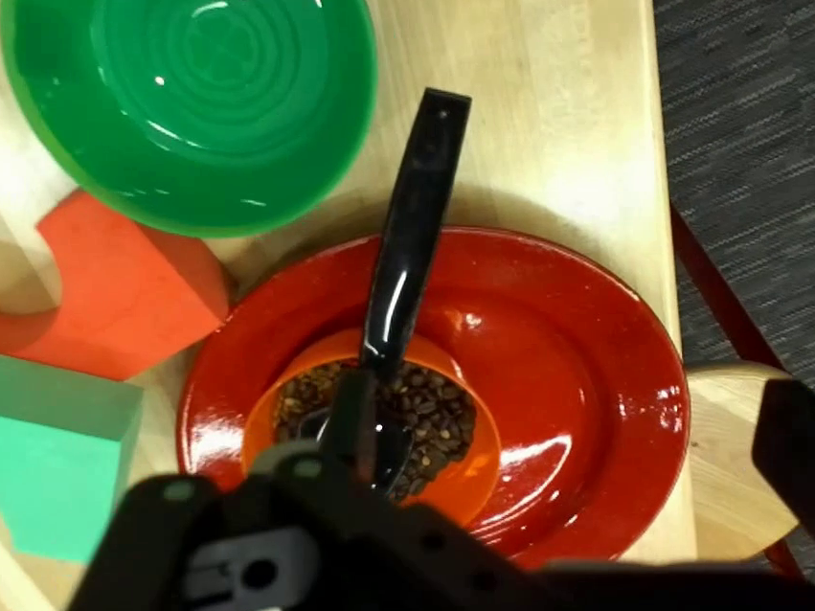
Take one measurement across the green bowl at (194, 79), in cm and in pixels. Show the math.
Actual size ≈ 11.6 cm
Opposite edges: (21, 106), (373, 106)
Apparent size = 373 − 21 = 352 px
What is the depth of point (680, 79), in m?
1.300
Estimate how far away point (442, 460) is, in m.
0.346
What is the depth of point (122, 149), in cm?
26.1
